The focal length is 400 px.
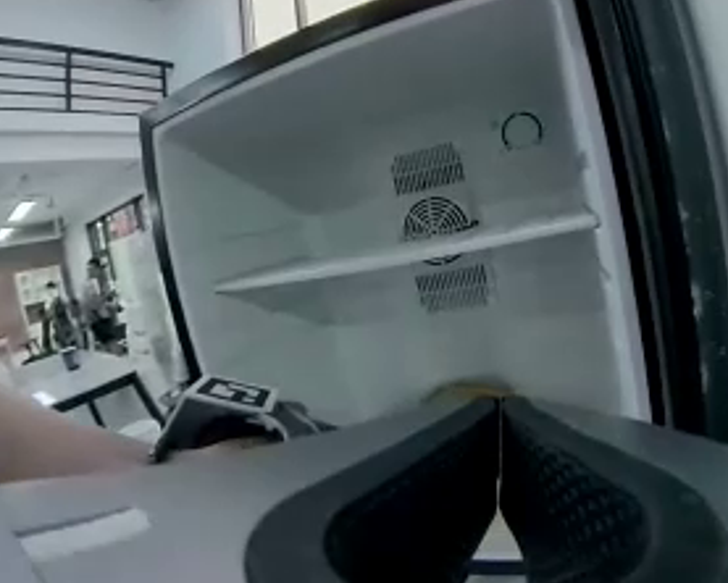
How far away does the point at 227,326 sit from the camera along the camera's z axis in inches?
16.59

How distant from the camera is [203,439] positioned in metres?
0.307

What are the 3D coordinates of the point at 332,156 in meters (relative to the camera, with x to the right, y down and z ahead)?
(-0.044, -0.165, 0.491)

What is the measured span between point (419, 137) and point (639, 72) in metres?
0.329

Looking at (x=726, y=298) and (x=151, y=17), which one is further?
(x=151, y=17)

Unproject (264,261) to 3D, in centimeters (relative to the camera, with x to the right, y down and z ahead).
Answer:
(-11.4, -3.2, 47.1)

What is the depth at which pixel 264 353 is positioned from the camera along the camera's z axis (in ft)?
1.502

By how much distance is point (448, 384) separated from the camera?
50.7 centimetres

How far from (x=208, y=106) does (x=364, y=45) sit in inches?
5.93

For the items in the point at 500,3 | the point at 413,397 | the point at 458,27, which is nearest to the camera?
the point at 500,3

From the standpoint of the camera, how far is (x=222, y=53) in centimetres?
412.3

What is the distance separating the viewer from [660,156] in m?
0.132

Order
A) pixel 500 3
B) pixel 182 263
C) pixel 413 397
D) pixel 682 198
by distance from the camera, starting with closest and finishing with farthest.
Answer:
pixel 682 198, pixel 500 3, pixel 182 263, pixel 413 397

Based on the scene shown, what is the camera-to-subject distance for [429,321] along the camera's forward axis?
49.9cm

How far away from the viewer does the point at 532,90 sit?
1.136ft

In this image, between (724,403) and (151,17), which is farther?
(151,17)

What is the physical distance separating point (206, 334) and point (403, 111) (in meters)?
0.298

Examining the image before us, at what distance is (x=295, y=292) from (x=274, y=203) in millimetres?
110

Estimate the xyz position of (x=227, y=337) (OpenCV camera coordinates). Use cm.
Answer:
(-13.7, 4.7, 42.0)

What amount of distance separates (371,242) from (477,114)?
20.4 centimetres

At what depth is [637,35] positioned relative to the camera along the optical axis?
4.74 inches

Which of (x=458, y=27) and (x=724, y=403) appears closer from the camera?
(x=724, y=403)

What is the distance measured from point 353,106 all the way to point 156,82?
542.1 cm
